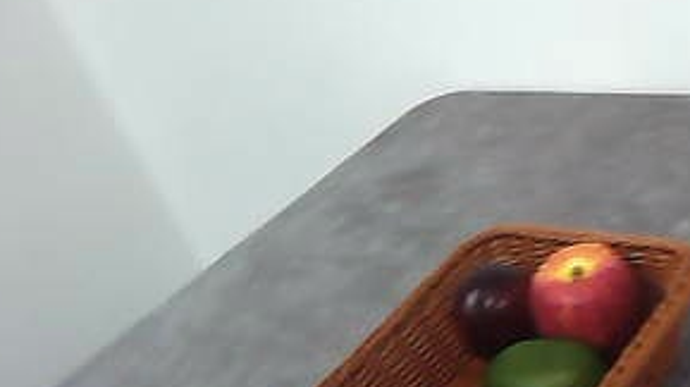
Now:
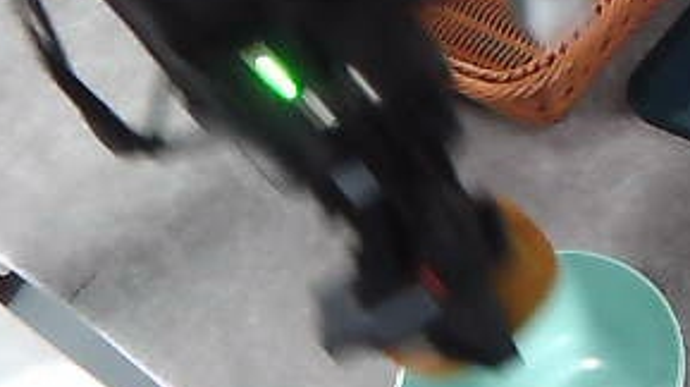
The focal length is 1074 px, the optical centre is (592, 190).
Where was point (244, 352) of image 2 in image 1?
out of view
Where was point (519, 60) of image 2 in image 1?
out of view
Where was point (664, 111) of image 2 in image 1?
out of view
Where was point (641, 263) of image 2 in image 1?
out of view
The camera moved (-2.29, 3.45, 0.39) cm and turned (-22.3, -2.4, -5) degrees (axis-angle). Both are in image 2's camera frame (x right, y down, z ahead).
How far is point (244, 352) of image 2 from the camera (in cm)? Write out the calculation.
Match in image 1: out of view, so can't triangulate
Depth ≈ 53.8 cm
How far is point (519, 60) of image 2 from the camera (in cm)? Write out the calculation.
Match in image 1: out of view, so can't triangulate
Depth ≈ 60.6 cm
